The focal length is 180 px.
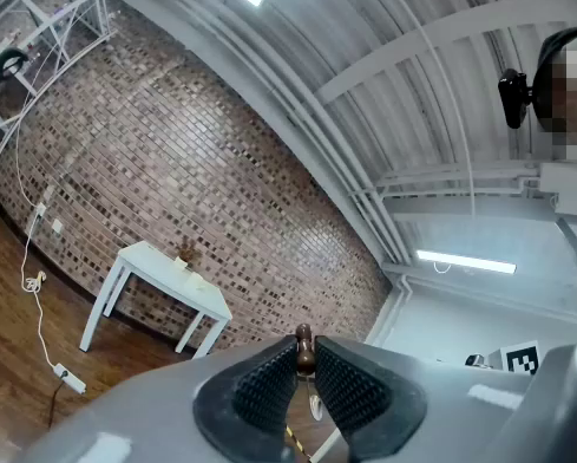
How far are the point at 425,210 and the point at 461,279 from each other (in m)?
1.225

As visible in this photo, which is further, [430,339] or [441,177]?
[430,339]

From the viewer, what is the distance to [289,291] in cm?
201.9

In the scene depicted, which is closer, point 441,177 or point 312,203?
point 441,177

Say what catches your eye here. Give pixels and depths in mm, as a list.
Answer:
- spoon (306, 346): 96 mm

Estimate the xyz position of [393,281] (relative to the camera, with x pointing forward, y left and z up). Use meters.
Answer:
(3.229, -2.173, -1.007)

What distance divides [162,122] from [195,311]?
1744mm

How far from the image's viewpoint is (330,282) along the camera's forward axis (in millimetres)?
2352

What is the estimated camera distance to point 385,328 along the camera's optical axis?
103.50 inches

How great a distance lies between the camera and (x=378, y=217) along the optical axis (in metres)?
2.220

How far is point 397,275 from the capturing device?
2.979m

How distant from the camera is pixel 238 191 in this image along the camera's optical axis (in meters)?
1.698

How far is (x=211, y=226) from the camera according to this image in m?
1.581

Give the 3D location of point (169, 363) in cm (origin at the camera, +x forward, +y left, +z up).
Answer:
(111.0, 102.7, -106.3)

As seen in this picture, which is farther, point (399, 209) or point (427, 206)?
point (399, 209)

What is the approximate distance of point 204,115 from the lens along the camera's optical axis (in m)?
1.485

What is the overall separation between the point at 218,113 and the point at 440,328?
162.42 inches

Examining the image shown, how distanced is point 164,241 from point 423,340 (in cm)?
370.7
